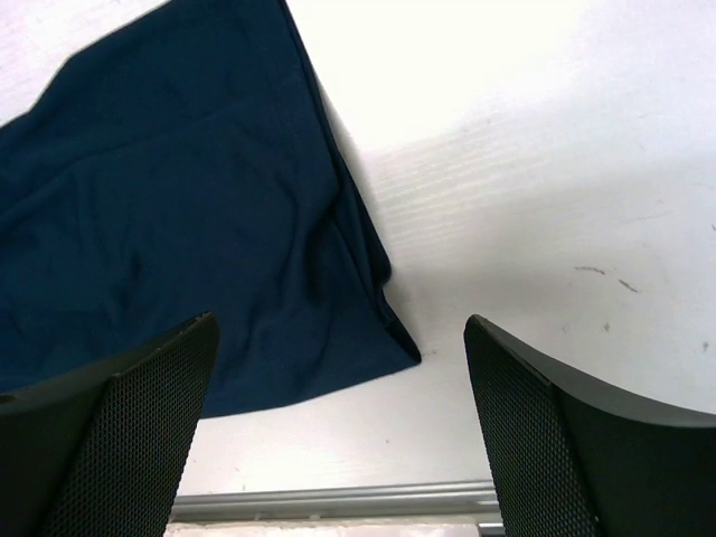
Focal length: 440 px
Find the distance between point (118, 370) and the camera. (Unit: mm) No need to be exact. Number only.
Answer:
94
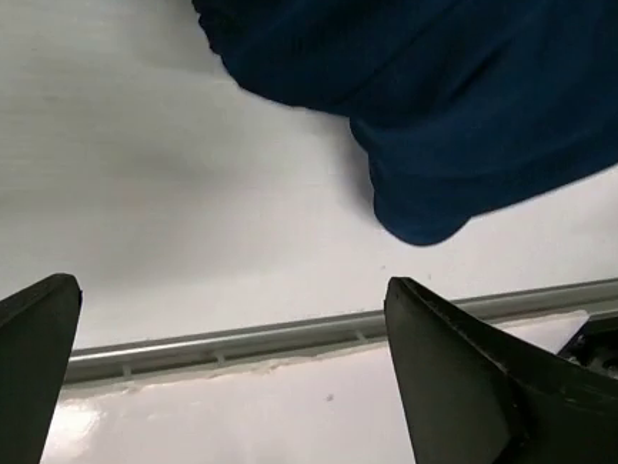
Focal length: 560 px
Find the distance between point (423, 196) and the camera. (Unit: mm) No need to be exact. Number only.
Answer:
228
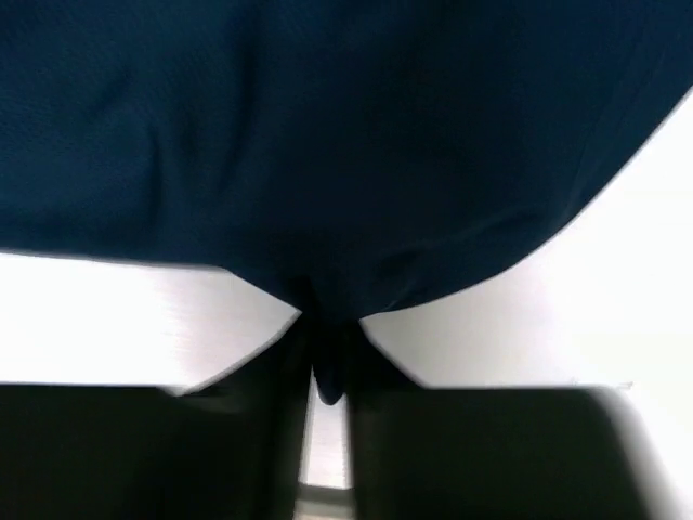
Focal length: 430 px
Find the distance between point (231, 59) and the camera. (Unit: mm) No need to be exact. Number only.
Answer:
105
